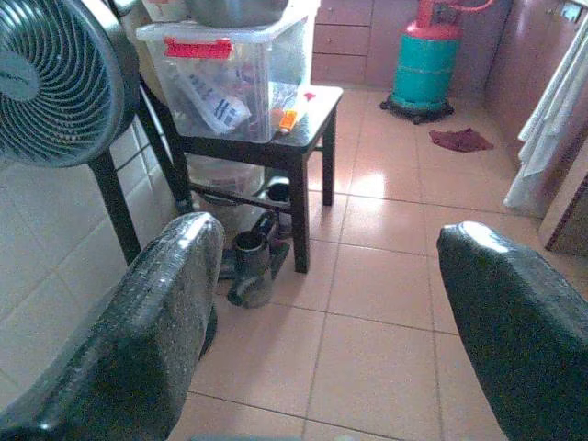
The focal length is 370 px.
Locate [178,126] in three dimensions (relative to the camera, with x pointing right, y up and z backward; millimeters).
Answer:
(-276, 211, -889)

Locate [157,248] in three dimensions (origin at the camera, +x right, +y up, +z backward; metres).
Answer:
(-0.027, -0.007, -0.074)

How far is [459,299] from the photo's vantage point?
0.291 ft

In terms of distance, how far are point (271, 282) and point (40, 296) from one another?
0.52 metres

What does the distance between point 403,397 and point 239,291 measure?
0.44 meters

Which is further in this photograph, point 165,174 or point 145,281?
point 165,174

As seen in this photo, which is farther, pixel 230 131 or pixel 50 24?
pixel 230 131

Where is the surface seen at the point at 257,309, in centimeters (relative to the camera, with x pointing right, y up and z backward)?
(-9.7, -25.2, -99.4)

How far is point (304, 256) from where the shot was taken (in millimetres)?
1049

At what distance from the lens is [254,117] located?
32.12 inches

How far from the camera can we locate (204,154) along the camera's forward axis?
0.92 metres

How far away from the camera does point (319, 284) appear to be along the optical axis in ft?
3.46

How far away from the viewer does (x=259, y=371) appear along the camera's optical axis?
86.3cm

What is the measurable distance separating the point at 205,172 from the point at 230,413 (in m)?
0.61

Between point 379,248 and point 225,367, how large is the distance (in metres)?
0.58

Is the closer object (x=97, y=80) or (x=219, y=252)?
(x=219, y=252)

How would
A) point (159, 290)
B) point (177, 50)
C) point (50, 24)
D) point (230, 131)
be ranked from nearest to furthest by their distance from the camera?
1. point (159, 290)
2. point (50, 24)
3. point (177, 50)
4. point (230, 131)

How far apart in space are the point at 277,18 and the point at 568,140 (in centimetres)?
94.3

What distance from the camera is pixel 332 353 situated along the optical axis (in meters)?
0.89

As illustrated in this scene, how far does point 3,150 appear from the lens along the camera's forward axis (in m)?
0.52

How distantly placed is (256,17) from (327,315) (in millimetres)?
717

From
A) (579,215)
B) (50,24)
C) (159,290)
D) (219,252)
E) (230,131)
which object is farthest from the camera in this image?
(579,215)

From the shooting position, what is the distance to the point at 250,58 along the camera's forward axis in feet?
2.38
